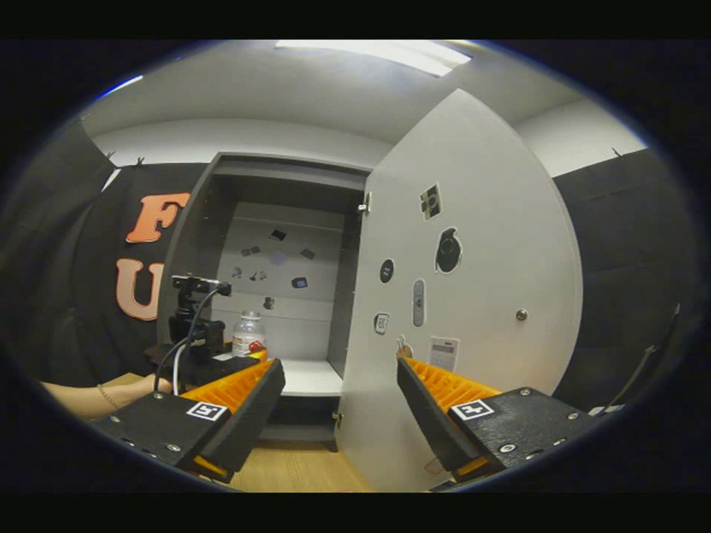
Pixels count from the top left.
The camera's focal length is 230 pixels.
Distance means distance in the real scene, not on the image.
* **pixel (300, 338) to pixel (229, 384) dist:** 0.612 meters
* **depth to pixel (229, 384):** 0.092 meters
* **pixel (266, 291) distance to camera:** 0.664 meters
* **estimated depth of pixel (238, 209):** 0.680 meters
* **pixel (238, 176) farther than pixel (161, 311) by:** 0.167 meters
